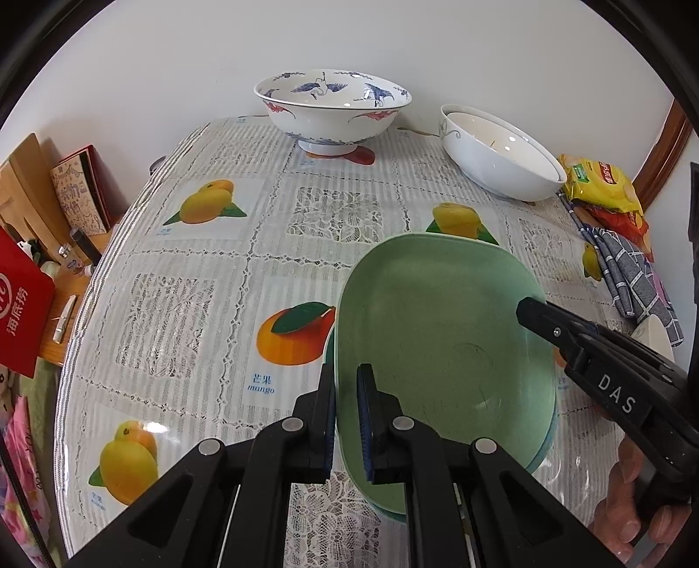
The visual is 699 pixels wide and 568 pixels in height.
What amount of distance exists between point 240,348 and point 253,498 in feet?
0.421

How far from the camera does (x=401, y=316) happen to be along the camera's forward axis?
6.09 inches

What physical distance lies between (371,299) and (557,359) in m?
0.186

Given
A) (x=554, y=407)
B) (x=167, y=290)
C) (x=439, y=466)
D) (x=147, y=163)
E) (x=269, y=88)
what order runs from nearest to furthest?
(x=439, y=466), (x=554, y=407), (x=167, y=290), (x=269, y=88), (x=147, y=163)

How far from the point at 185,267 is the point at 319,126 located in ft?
0.585

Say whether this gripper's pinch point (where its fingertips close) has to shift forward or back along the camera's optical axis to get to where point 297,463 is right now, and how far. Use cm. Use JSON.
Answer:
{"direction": "back", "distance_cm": 6.5}

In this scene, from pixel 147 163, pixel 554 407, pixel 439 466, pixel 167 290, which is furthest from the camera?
pixel 147 163

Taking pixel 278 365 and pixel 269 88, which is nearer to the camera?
pixel 278 365

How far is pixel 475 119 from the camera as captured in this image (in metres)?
0.310

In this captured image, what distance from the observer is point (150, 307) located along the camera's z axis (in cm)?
16.9

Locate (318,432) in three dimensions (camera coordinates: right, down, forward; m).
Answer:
(-0.008, 0.039, 0.076)

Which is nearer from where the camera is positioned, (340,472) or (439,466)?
(439,466)

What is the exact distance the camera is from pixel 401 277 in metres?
0.156

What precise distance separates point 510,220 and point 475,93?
0.241 meters

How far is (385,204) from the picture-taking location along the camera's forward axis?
9.64 inches

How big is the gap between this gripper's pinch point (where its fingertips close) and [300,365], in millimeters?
44

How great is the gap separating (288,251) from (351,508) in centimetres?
18.6

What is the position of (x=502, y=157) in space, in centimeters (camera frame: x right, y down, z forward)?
(16.5, -15.3, 21.6)

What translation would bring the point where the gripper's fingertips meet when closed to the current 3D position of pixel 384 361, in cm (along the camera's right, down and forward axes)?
(2.2, -0.3, 1.4)

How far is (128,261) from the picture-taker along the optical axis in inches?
7.31

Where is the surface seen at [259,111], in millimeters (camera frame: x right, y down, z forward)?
(-137, -307, 333)

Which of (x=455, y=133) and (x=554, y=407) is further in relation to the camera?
(x=455, y=133)

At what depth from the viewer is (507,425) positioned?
13.5cm

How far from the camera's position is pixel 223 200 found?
229 millimetres

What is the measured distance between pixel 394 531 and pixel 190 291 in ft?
0.713

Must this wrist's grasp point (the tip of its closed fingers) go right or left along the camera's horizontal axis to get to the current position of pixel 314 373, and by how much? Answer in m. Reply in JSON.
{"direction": "left", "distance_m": 0.019}

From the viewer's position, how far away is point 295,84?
0.268 m
